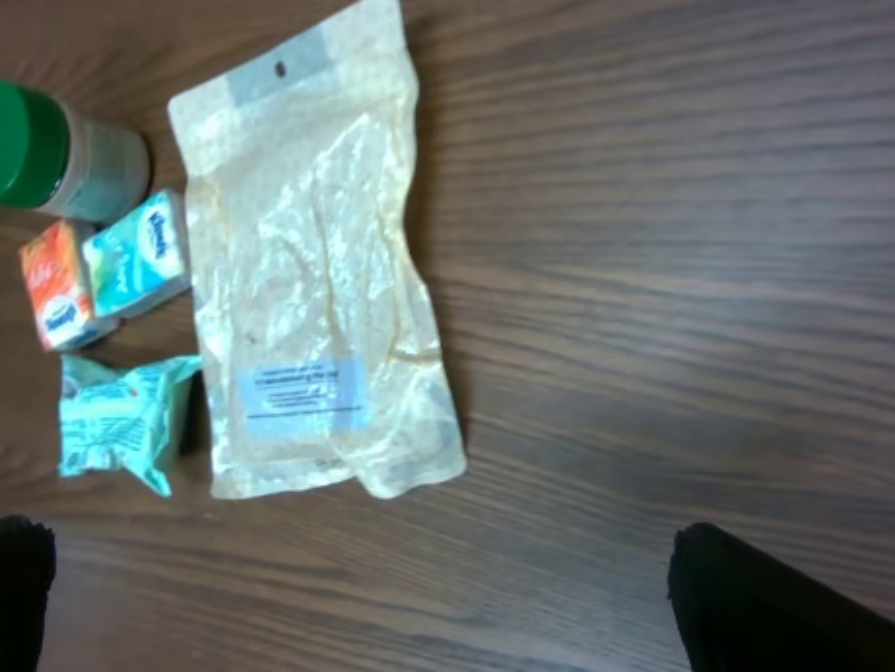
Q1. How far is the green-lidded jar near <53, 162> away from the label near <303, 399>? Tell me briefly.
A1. The distance of the green-lidded jar near <53, 162> from the label near <303, 399> is about 0.188 m.

